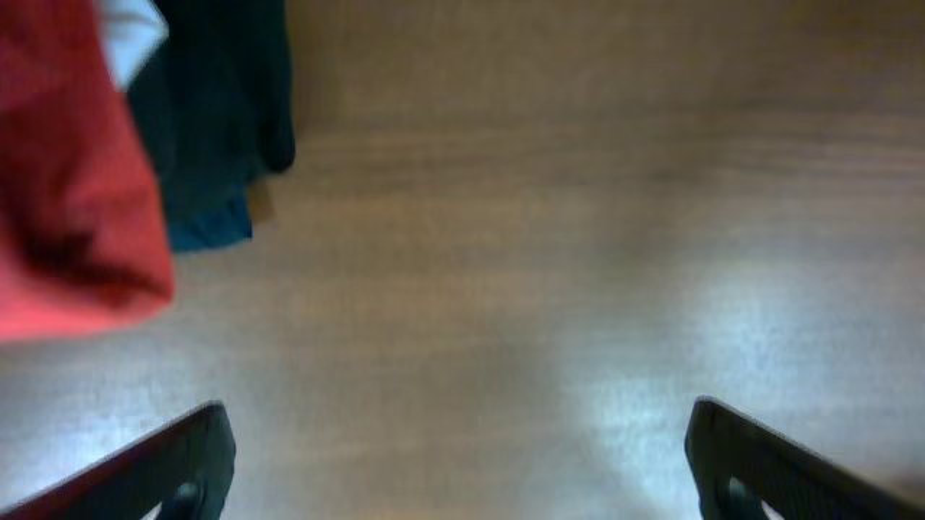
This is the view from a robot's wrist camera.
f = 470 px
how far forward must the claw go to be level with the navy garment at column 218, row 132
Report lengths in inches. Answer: approx. 5.6 inches
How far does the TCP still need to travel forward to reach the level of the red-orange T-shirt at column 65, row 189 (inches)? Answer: approx. 2.4 inches
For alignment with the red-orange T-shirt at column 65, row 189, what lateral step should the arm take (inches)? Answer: left by 4.6 inches
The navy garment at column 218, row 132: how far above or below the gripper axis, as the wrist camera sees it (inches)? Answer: up by 1.3 inches
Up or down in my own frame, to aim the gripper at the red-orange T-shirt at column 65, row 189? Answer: up
